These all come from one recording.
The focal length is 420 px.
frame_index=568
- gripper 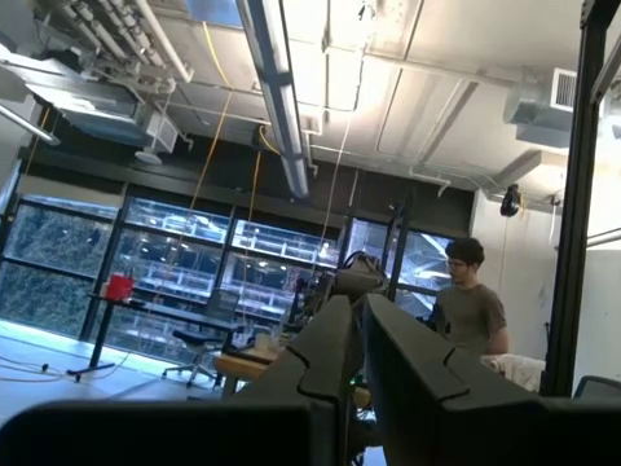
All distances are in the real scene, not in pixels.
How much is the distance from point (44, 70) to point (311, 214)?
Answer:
282 cm.
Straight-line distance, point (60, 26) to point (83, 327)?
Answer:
302 cm.
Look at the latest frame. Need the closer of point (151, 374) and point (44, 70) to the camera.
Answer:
Point (44, 70).
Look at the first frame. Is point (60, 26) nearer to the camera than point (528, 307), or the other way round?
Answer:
Point (60, 26).
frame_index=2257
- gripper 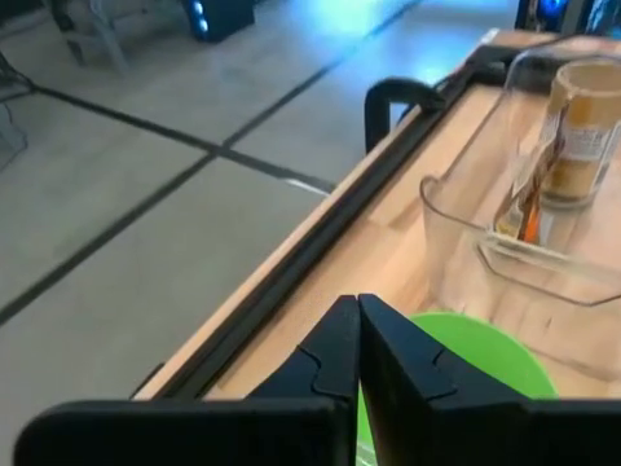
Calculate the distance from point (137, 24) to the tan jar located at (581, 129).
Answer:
454 cm.
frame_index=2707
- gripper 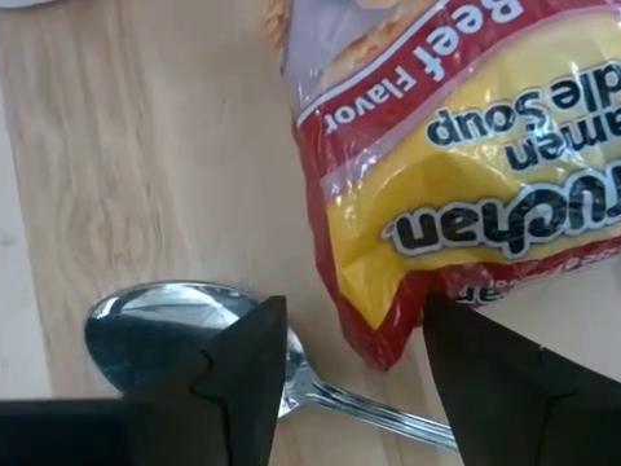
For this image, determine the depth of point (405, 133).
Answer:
10 cm.
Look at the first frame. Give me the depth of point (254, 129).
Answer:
446 cm.
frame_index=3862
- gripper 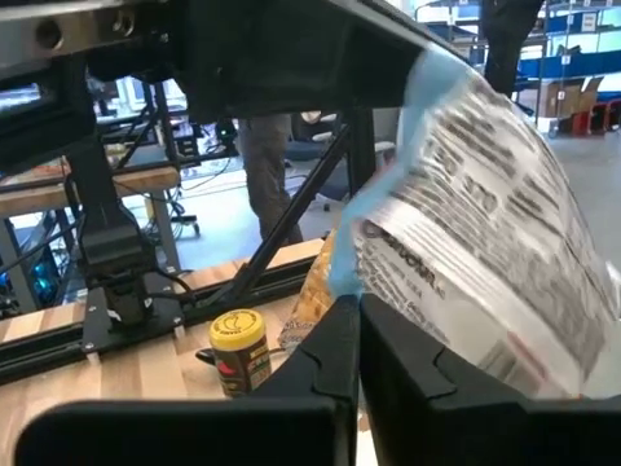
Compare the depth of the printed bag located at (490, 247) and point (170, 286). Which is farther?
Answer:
Point (170, 286).
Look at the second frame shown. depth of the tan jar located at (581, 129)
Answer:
32 cm.
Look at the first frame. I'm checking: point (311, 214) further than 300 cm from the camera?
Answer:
Yes.
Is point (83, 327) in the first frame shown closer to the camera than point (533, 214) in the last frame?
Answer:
No.
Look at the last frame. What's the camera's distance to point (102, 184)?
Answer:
50 cm.
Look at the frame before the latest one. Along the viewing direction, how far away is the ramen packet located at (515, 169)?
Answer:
9 cm.
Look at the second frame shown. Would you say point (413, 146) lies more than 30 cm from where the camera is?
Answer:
Yes.
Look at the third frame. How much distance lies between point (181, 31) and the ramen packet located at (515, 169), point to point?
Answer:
12 cm.
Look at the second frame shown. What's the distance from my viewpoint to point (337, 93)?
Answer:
258 cm.
